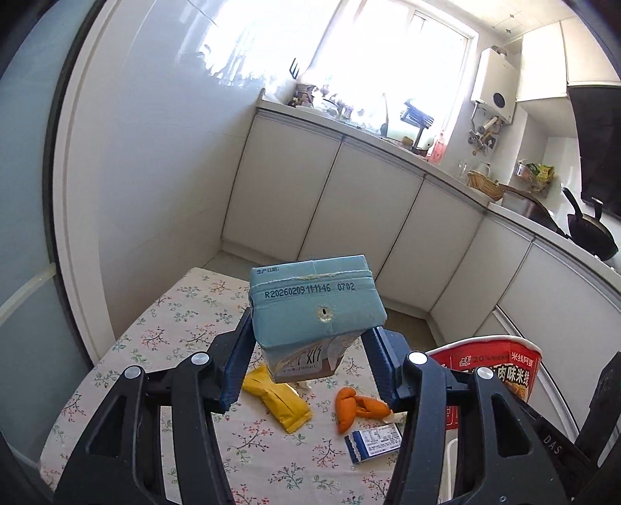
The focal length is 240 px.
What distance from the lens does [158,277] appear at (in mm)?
648

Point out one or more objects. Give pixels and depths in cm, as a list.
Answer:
- table (186, 311): 44.2 cm

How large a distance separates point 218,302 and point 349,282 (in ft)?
1.544

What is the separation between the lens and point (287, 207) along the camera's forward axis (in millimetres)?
1057

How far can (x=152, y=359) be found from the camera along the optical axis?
12.28 inches

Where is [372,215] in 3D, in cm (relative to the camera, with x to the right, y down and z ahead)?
(27.8, -17.0, 103.9)

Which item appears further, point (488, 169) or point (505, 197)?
point (488, 169)

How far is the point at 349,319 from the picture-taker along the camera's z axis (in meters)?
0.088

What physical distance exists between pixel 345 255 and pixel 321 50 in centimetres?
147.7

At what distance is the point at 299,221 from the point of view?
3.537 feet

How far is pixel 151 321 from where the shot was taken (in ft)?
1.231

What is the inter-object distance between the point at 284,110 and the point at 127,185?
2.401 ft

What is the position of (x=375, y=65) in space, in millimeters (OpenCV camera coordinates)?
(468, -1346, 1269)

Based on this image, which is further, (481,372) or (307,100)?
(307,100)

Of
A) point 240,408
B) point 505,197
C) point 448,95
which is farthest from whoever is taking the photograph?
point 448,95

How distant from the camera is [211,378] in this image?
0.066m

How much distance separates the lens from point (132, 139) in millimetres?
338

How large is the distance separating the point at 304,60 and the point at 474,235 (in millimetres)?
1428
